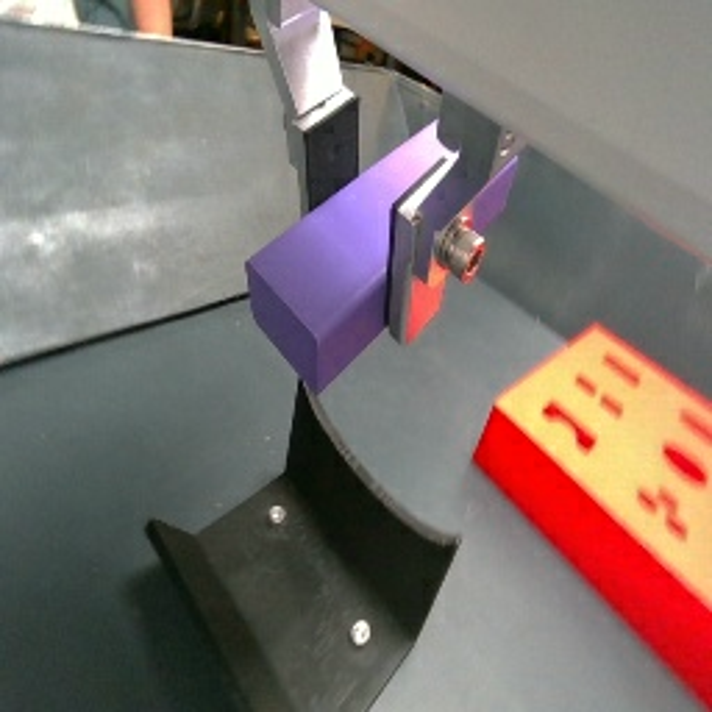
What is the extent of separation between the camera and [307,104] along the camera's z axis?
0.140 metres

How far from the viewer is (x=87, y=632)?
219mm

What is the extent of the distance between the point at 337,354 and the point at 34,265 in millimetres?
307

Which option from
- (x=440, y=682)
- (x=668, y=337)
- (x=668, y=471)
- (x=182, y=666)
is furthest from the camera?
(x=668, y=337)

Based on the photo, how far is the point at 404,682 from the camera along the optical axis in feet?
0.789

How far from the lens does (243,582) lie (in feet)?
0.814

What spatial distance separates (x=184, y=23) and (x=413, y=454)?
233.6cm

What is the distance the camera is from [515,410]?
0.345 metres

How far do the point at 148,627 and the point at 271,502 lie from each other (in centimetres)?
8.9

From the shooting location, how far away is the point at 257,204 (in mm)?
469

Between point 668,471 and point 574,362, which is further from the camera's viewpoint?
point 574,362

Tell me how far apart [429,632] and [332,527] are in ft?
0.250

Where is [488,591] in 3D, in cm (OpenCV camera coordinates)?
(9.5, 12.0, 29.3)

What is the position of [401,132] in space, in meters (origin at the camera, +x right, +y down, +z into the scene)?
(0.083, -0.260, 0.671)

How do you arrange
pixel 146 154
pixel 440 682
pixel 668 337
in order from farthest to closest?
pixel 668 337
pixel 146 154
pixel 440 682

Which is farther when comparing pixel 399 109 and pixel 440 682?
pixel 399 109

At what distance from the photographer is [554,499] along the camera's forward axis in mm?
323

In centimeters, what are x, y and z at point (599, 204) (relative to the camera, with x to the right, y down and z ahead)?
(31.0, -14.0, 53.0)

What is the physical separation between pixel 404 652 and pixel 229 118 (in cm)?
41.8

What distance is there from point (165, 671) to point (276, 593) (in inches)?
2.46

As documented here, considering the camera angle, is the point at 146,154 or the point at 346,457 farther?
the point at 146,154

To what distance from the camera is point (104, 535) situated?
0.253 meters

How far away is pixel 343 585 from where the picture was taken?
0.858ft
